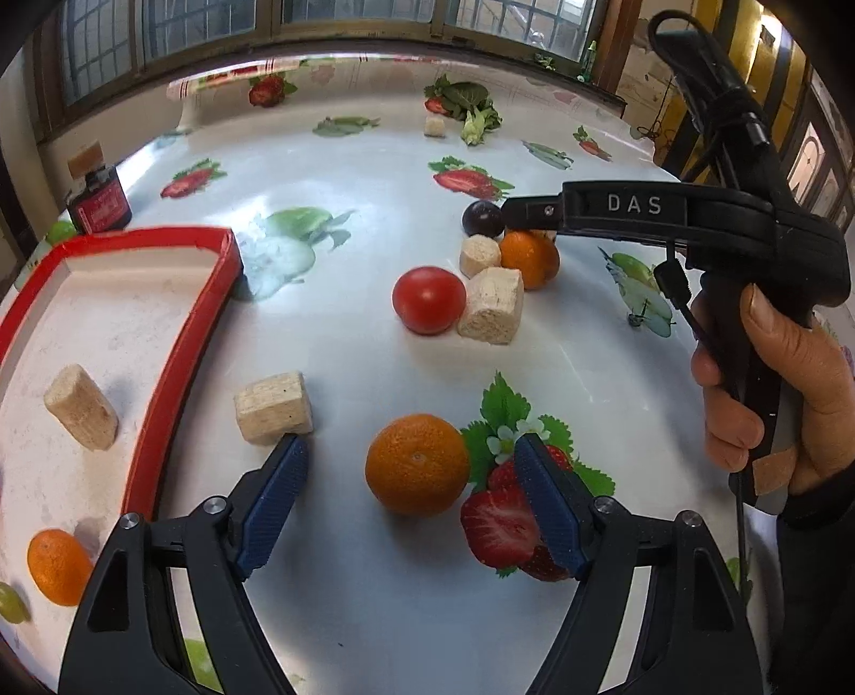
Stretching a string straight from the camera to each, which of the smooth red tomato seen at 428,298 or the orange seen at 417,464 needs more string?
the smooth red tomato

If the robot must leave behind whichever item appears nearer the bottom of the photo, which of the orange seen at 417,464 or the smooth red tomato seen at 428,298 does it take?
the smooth red tomato

